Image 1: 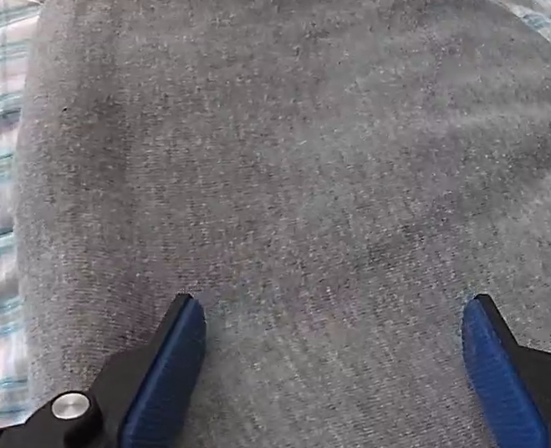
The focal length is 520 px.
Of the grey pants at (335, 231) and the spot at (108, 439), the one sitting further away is the grey pants at (335, 231).
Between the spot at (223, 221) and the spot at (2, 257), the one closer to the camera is the spot at (223, 221).
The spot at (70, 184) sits 0.133 meters from the camera.
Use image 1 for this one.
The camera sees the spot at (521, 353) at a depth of 0.088 meters.
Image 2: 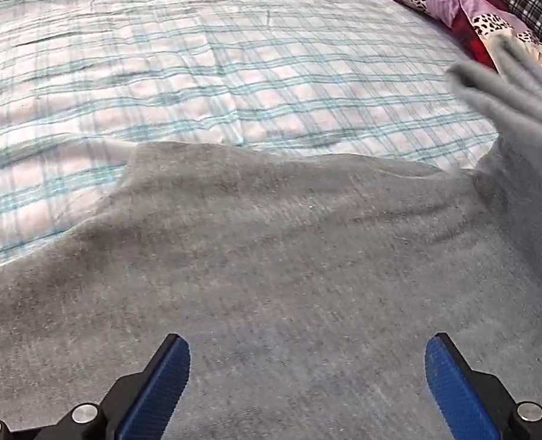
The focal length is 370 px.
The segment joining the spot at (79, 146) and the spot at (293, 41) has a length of 0.249 meters.
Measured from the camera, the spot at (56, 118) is 0.218 meters away.
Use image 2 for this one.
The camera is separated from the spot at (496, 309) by 0.192 meters.
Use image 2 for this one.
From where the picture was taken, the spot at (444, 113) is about 0.354 meters away.
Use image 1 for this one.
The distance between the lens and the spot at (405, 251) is 0.140 meters.
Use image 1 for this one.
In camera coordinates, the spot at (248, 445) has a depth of 0.108 meters.
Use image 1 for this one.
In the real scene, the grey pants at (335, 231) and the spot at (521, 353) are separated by 0.066 meters, point to point.
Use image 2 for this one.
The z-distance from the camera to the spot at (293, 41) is 0.355 meters.
